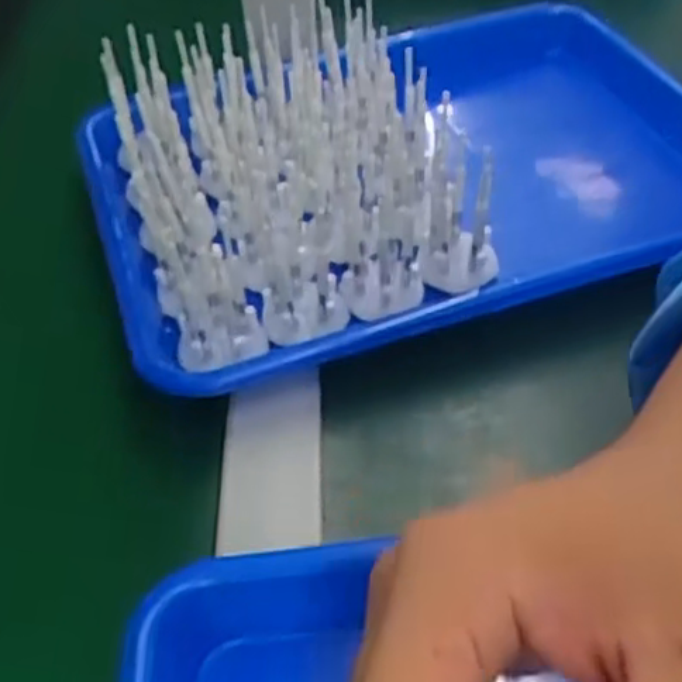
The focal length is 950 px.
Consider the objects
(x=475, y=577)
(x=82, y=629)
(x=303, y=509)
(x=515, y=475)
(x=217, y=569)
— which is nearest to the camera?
(x=475, y=577)

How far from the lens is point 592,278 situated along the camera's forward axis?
44.0 cm

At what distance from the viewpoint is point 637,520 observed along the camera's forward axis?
21.0 centimetres

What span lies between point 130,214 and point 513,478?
23.9cm

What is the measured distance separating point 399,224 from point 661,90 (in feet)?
0.709

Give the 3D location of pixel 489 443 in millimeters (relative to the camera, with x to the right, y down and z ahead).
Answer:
(62, 43, 396)

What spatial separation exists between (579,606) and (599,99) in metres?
0.448

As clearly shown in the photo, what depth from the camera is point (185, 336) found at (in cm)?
41.6

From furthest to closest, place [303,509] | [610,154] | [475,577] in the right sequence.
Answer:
1. [610,154]
2. [303,509]
3. [475,577]

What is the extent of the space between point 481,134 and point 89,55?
0.951 m

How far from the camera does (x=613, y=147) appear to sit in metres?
0.559

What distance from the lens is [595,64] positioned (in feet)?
1.943

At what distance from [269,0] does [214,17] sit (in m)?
0.159

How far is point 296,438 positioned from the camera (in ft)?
1.371

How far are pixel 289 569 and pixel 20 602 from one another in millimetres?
619

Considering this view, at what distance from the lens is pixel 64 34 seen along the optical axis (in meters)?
1.321

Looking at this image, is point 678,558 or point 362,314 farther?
point 362,314

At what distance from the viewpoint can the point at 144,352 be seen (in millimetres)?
403

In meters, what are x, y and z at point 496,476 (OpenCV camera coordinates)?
(0.063, 0.055, 0.382)

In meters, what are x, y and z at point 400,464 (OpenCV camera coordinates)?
(0.024, 0.050, 0.386)

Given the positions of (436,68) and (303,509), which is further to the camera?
(436,68)

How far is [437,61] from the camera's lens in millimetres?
575

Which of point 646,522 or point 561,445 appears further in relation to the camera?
point 561,445
